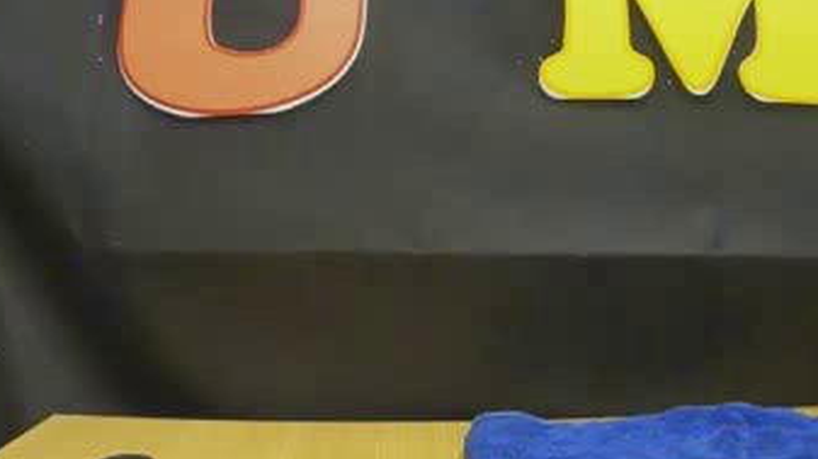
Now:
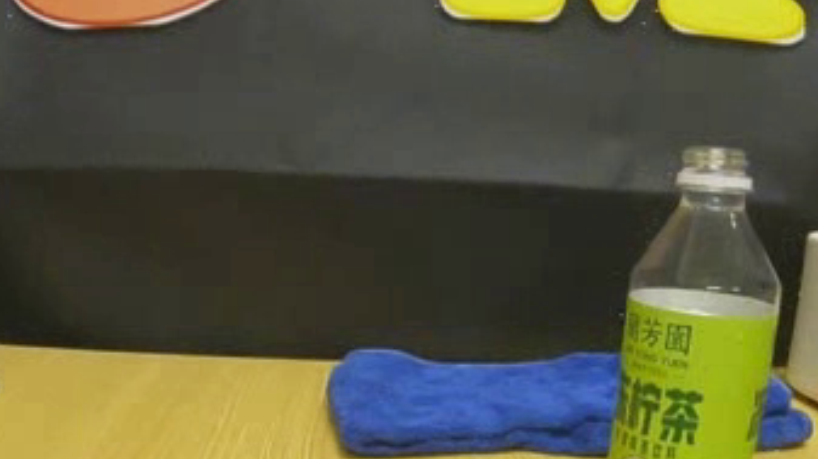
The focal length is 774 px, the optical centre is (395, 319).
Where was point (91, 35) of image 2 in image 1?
[210, 123]
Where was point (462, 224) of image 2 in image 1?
[574, 292]
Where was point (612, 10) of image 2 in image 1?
[698, 84]
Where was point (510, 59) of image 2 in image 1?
[607, 134]
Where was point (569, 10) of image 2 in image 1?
[658, 86]
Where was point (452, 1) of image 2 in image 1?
[550, 81]
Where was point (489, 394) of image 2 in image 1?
[613, 452]
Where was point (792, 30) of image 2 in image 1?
out of view
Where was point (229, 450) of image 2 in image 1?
out of view
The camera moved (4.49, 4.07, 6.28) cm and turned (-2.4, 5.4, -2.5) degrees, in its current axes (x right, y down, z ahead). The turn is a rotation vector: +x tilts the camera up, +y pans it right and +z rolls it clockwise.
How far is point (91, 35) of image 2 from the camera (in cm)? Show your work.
Same point in image 1: (210, 123)
Lens distortion: too large to triangulate
Depth: about 67.3 cm
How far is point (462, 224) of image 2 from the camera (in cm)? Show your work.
Same point in image 1: (574, 292)
Lens distortion: too large to triangulate
Depth: about 67.1 cm
